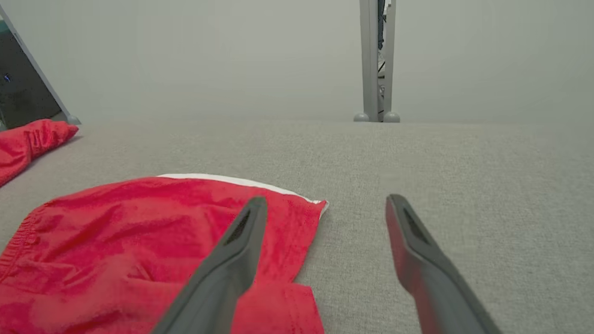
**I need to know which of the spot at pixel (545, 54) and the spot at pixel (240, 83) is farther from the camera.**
The spot at pixel (240, 83)

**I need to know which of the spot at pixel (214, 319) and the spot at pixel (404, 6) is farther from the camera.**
The spot at pixel (404, 6)

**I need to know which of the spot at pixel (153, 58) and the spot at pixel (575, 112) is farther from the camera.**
The spot at pixel (153, 58)

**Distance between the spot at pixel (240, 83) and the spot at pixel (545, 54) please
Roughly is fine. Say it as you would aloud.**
Twenty-six inches

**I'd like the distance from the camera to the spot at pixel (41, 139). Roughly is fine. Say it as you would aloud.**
Nineteen inches

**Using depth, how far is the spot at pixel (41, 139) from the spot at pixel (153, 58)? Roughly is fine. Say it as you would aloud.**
Fifteen inches

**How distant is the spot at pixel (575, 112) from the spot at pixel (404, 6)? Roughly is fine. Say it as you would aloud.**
Seventeen inches

